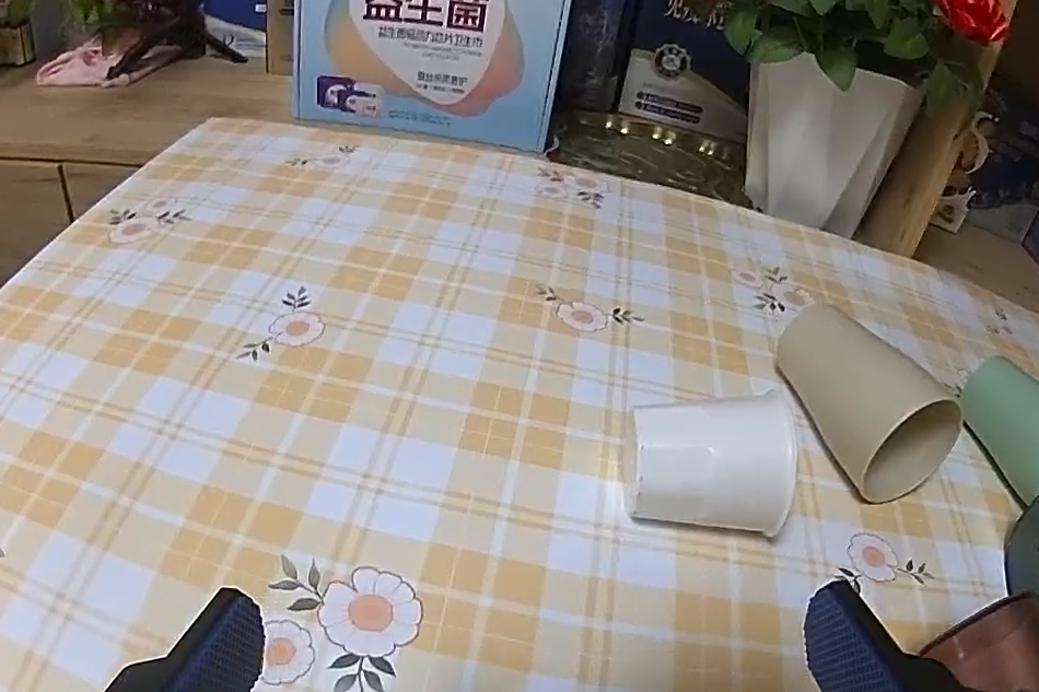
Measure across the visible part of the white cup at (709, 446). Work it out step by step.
Physical span ≈ 5.4 cm
Endpoints: (709, 400), (709, 526)
Span in the image = 526 − 400 = 126 px
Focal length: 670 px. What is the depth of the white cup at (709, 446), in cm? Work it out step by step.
Distance from the camera = focal length × physical span / span in the image = 670 × 5.4 / 126 = 28.7 cm
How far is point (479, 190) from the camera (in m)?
0.513
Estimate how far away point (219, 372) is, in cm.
32.4
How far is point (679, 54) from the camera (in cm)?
72.6
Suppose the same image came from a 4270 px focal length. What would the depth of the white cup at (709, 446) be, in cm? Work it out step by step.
Distance from the camera = focal length × physical span / span in the image = 4270 × 5.4 / 126 = 183.0 cm
